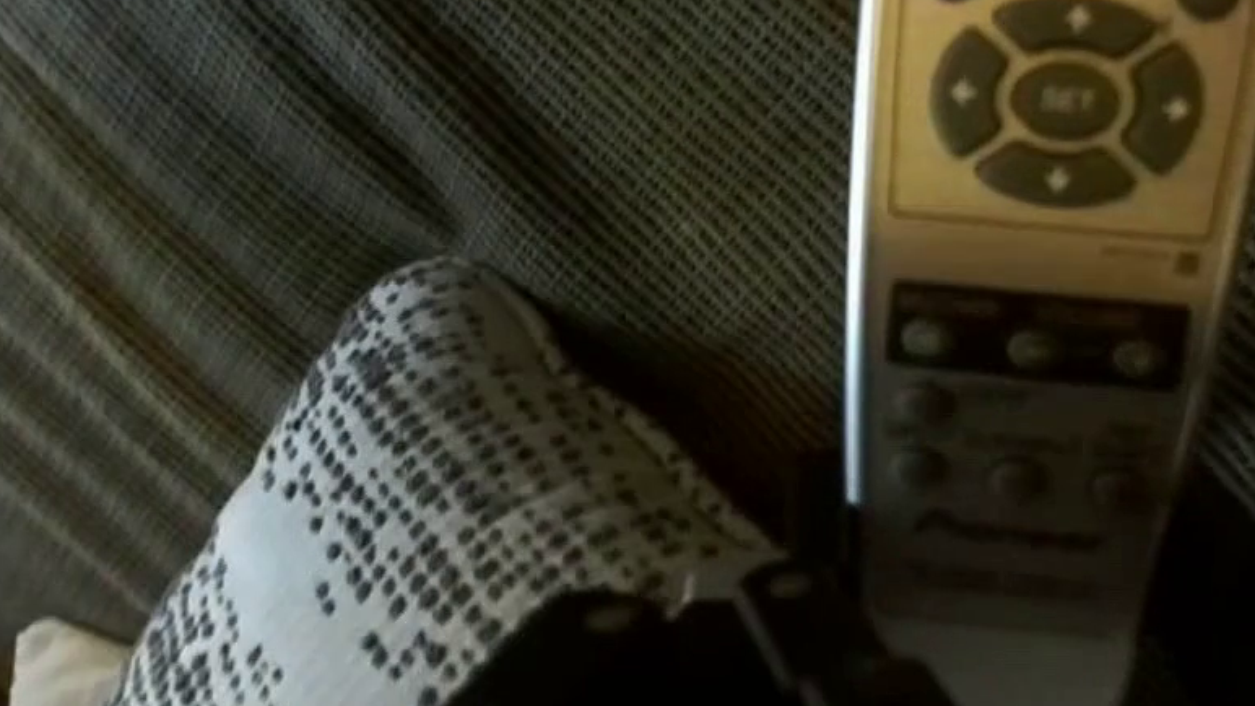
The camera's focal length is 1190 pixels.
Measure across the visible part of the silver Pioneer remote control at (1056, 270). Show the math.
Actual size: about 3.9 cm
Endpoints: (850, 246), (1227, 291)
Apparent size = sqrt((1227 - 850)^2 + (291 - 246)^2) = 380 px
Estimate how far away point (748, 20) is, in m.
0.31
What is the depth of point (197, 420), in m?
0.49
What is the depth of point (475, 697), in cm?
10.6
